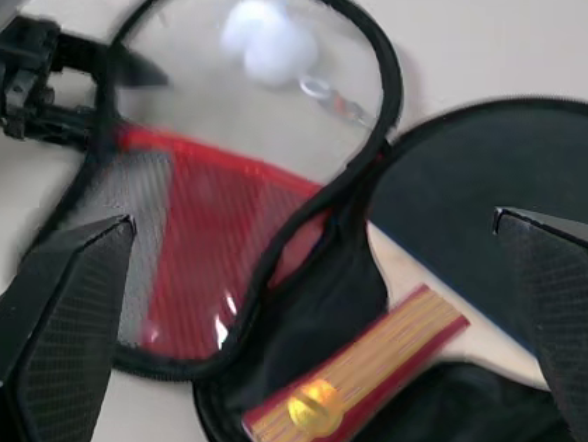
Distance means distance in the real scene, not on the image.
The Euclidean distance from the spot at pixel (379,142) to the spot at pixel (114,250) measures 9.7 inches.
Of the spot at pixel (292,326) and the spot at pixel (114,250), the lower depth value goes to the spot at pixel (114,250).
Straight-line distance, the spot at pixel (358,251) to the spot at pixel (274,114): 4.9 inches.
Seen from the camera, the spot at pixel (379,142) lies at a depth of 12.7 inches.
